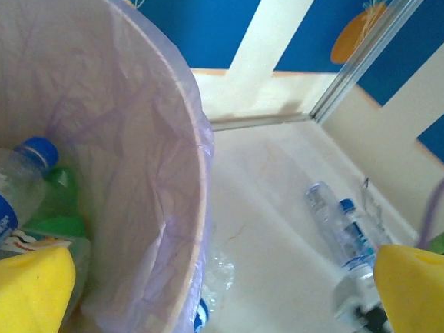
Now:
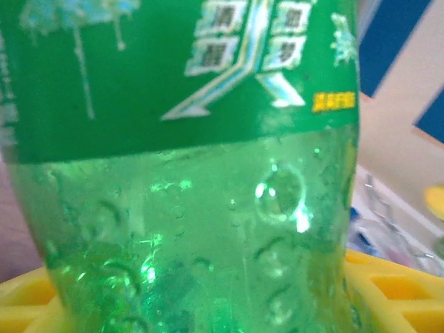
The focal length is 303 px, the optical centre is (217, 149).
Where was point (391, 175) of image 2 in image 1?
[383, 183]
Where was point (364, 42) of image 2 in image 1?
[384, 53]
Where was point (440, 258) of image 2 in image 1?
hidden
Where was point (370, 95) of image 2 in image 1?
[379, 104]
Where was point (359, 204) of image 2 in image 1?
[353, 201]
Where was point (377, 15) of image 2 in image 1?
[402, 29]
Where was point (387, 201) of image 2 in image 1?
[378, 204]
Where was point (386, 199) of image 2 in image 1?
[377, 202]
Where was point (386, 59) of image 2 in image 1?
[402, 72]
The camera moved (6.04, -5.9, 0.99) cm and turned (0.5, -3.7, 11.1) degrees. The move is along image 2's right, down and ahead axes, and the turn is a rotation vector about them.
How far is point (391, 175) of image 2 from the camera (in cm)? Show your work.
Same point in image 1: (383, 183)
Lens distortion: small
Corrected for the turn = (383, 183) rotated by (-0.5, 3.7, -11.1) degrees = (413, 151)
Parallax in y = 151 - 175 = -24 px
Pixels from centre = 151 - 149 = 2 px
Depth = (focal length * move down - pixels from centre * move ahead) / parallax = (303 * (-5.9) - 2 * 0.99) / (-24) = (-1787.7 - 1.98) / (-24) = -1789.68 / (-24) = 74.6 cm
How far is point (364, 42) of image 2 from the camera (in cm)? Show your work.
Same point in image 1: (384, 53)
Lens distortion: small
Corrected for the turn = (384, 53) rotated by (-0.5, 3.7, -11.1) degrees = (387, 19)
Parallax in x = 387 - 364 = 23 px
Pixels from centre = 387 - 217 = 170 px
Depth = (focal length * move right - pixels from centre * move ahead) / parallax = (303 * 6.04 - 170 * 0.99) / 23 = (1830.12 - 168.3) / 23 = 1661.82 / 23 = 72.3 cm
